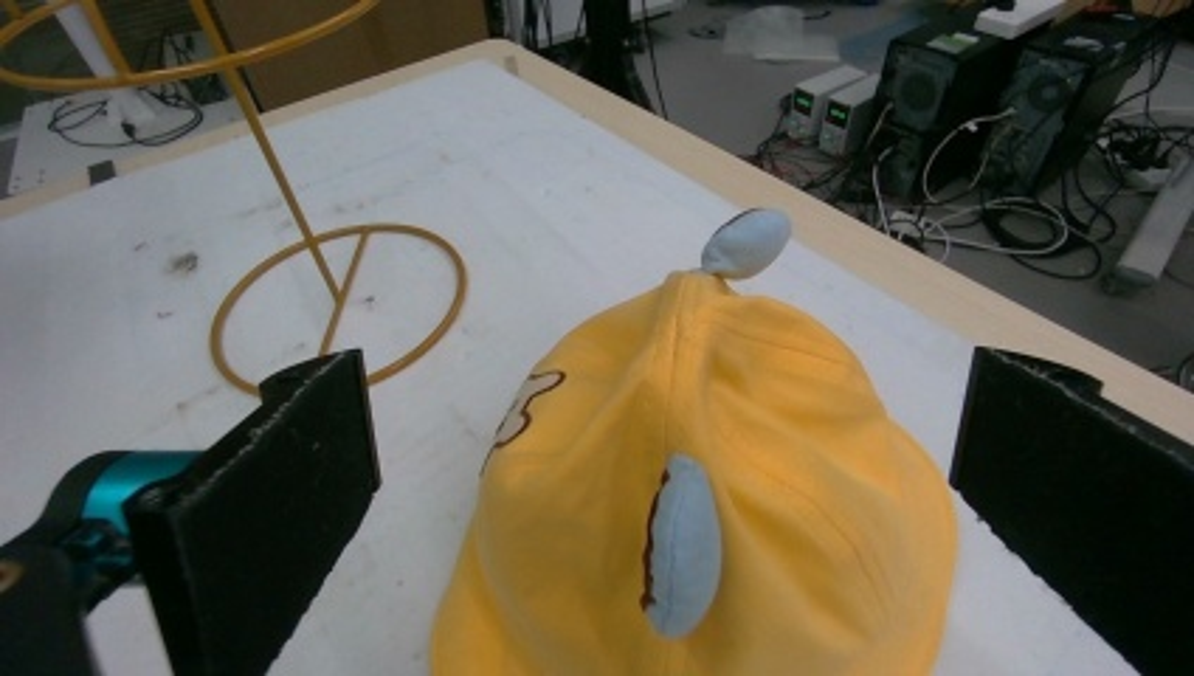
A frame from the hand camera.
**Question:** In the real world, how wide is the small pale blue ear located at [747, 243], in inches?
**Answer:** Approximately 1.2 inches.

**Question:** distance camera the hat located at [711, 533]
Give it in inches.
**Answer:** Approximately 5.7 inches.

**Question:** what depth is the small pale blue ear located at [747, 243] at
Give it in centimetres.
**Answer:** Approximately 20.4 centimetres.

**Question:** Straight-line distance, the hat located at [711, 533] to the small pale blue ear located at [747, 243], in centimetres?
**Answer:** Approximately 10.0 centimetres.

